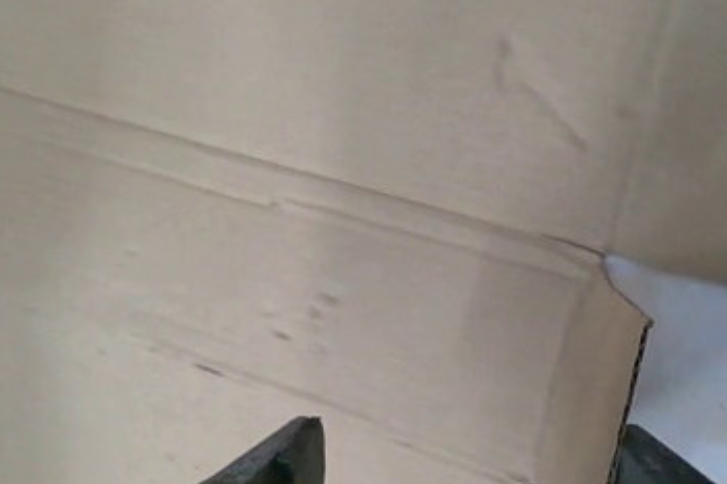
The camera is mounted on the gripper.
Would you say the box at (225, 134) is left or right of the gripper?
The box at (225, 134)? left.
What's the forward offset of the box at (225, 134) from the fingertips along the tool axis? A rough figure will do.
It's 9 centimeters.
